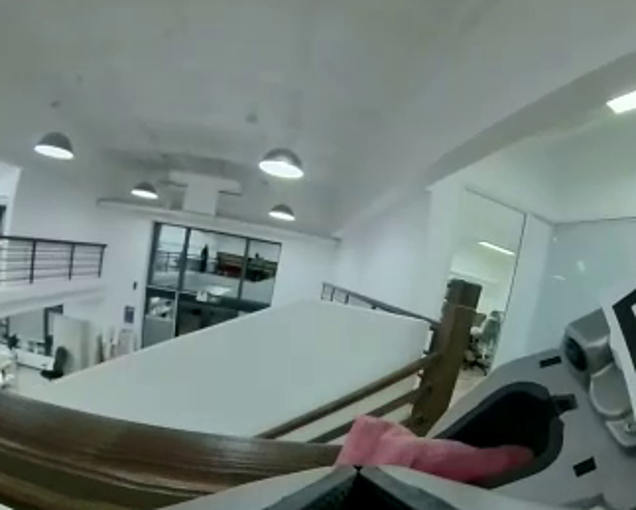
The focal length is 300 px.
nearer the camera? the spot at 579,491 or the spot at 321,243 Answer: the spot at 579,491
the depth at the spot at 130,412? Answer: 1.60 meters
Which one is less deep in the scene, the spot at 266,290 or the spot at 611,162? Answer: the spot at 611,162
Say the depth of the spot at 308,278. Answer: 8.13 meters
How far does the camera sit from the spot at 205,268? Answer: 8.20 meters
